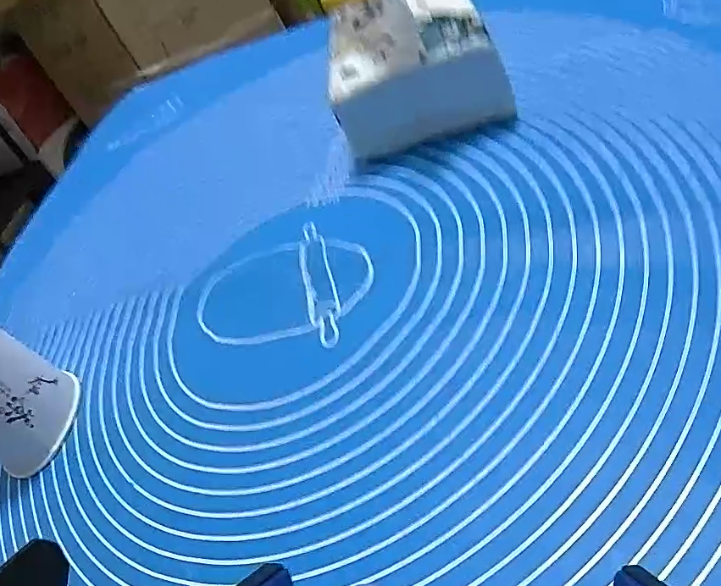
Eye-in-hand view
depth of point x=21, y=273 478 millimetres
Does point x=250, y=245 appear deeper in the image than point x=474, y=389? Yes or no? yes
how far apart point x=698, y=19 and point x=250, y=245 316 millimetres
Let me know the depth of point x=324, y=472. 227 millimetres
Is the separation between point x=698, y=19 and the camera under 500 millimetres? Yes or no? yes
distance from camera to point x=296, y=280? 307 millimetres
